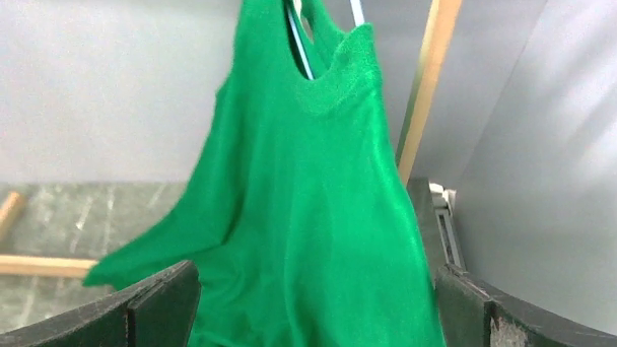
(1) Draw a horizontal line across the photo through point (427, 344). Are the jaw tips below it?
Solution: no
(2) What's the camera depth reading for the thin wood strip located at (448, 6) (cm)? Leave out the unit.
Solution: 23.7
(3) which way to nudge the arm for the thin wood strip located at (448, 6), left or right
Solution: right
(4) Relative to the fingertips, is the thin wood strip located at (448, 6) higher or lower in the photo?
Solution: higher
